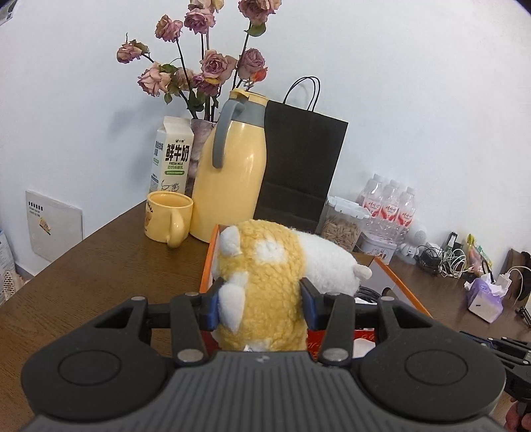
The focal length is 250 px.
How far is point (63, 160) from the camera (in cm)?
70.1
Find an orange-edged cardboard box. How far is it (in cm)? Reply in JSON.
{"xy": [384, 281], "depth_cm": 42.0}
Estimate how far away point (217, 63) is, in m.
0.42
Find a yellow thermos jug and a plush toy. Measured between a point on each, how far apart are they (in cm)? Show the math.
Yellow thermos jug: at (231, 167), depth: about 44.8 cm
Plush toy: at (262, 260), depth: about 13.7 cm
Difference across the image: about 13.6 cm
Depth difference = 44.8 - 13.7 = 31.1 cm
Total distance = sqrt(difference across the image^2 + depth difference^2) = sqrt(13.6^2 + 31.1^2) = 33.9 cm
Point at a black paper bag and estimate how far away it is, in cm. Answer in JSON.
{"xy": [303, 141], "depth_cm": 57.0}
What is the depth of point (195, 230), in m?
0.50
